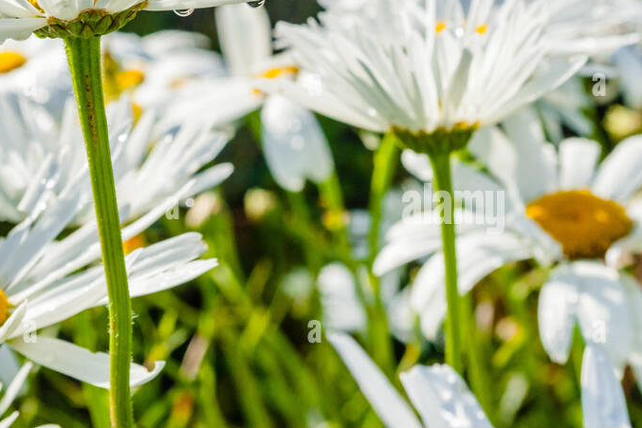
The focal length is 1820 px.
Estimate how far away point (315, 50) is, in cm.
28.7
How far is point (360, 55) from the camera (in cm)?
28.0
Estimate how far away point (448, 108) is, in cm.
28.3
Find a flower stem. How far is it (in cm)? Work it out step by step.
Location: (104, 213)
Edges: (82, 39), (127, 427)
Apparent size = sqrt((127 - 82)**2 + (427 - 39)**2) = 391 px
Real size ~ 5.1 cm
Depth = focal length * real size / apparent size = 1820 * 5.1 / 391 = 23.7 cm
